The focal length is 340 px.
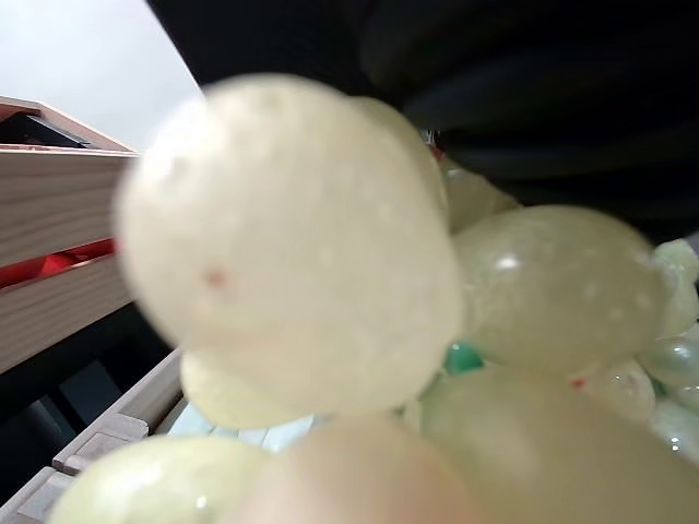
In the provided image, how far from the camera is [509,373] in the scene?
0.230 feet

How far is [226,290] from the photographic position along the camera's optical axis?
61mm

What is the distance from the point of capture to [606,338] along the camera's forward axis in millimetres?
64

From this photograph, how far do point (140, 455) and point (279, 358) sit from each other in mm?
35

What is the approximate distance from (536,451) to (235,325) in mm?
59

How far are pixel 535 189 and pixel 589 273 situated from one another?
0.058 ft

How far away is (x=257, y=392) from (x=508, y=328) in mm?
54

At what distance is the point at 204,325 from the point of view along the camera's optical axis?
6.6 centimetres

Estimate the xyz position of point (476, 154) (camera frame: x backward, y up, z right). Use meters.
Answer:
(-0.059, 0.022, 0.021)

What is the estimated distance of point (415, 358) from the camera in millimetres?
69

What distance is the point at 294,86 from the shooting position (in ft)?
0.193

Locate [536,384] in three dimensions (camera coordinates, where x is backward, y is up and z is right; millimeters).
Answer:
(-68, -20, 36)

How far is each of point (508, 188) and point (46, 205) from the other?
0.268 metres

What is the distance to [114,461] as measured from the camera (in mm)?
74

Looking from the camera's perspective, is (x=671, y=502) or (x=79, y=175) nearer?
(x=671, y=502)

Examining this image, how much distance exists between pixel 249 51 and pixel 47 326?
0.254 meters

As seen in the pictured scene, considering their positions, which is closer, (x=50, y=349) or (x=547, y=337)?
(x=547, y=337)

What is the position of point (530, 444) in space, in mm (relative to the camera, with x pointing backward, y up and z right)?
(-61, -29, 31)

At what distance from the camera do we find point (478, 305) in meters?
0.067

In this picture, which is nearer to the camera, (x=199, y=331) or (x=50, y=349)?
(x=199, y=331)

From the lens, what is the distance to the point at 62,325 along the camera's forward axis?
0.235 meters
